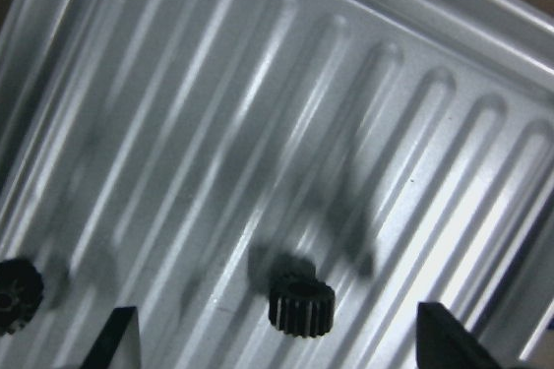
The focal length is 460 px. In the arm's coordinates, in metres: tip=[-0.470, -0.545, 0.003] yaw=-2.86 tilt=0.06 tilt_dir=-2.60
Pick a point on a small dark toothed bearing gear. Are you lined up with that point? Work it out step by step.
Small dark toothed bearing gear: at (4, 298)
Going straight down, the gripper lands at: (274, 315)
Gap right in the image ≈ -0.087 m
Gap up in the image ≈ 0.014 m
Image right, in the arm's axes = (cos(yaw), sin(yaw)) = (cos(-2.86), sin(-2.86)) = (-0.961, -0.278)
Image up, in the arm's axes = (-sin(yaw), cos(yaw)) = (0.278, -0.961)
Move = gap right * image right + gap up * image up = -0.087 * (-0.961, -0.278) + 0.014 * (0.278, -0.961) = (0.087, 0.011) m
Target = tip + move = (-0.470, -0.545) + (0.087, 0.011) = (-0.383, -0.534) m
Distance to move = sqrt(0.087^2 + 0.011^2) = 0.088 m
Lined up (within 0.02 m)? 0.088 >= 0.02, so no
